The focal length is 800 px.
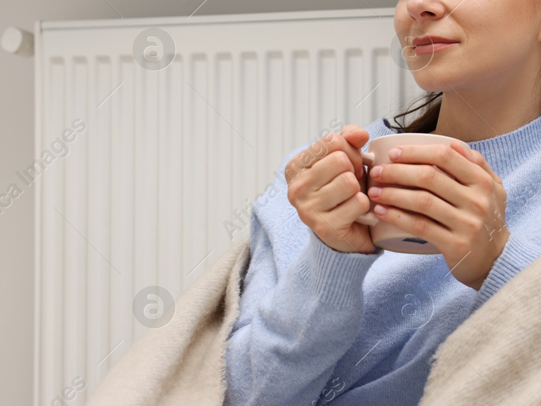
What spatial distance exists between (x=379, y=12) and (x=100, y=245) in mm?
568

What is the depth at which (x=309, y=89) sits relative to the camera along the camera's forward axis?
1.17 m

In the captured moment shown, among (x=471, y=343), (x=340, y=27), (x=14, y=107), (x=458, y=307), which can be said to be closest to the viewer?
(x=471, y=343)

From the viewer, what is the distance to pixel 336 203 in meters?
0.73

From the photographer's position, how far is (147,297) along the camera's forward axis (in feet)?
4.15

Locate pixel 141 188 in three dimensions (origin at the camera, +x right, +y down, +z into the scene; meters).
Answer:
(-0.20, -0.02, 1.26)

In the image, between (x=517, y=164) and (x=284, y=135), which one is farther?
(x=284, y=135)

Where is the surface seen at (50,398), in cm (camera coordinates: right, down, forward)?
(-36, 32, 130)

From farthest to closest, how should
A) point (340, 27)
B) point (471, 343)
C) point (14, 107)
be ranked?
point (14, 107)
point (340, 27)
point (471, 343)

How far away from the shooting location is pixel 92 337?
1286 mm

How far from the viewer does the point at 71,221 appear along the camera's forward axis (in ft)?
4.25

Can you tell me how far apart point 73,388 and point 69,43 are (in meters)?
0.55

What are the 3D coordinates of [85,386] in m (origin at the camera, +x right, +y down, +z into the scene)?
(-0.30, 0.29, 1.29)

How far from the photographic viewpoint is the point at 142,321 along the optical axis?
49.8 inches

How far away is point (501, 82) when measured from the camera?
952 mm

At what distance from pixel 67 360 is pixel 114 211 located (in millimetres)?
255

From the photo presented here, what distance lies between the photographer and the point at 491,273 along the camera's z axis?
0.75 m

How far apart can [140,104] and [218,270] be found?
429 mm

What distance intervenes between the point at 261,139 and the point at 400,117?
0.69ft

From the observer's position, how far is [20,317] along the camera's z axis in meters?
1.45

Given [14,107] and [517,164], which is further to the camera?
[14,107]

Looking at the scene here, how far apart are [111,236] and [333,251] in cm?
61

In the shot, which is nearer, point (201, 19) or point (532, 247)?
point (532, 247)
